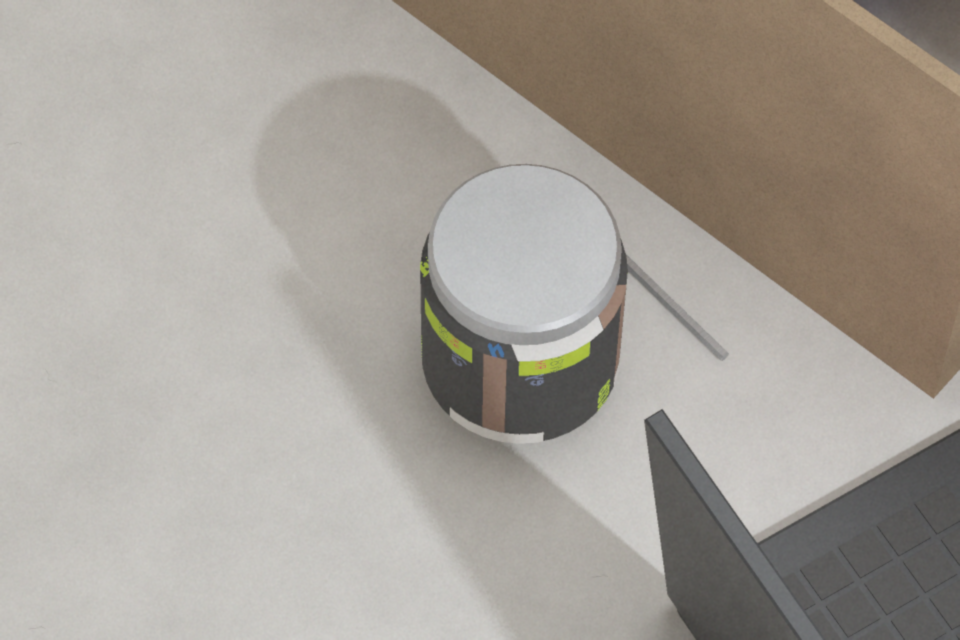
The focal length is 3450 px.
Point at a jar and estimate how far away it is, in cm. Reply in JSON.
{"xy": [522, 303], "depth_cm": 136.7}
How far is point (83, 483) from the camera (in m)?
1.441
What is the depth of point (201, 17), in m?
1.550
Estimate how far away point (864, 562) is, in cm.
141.2
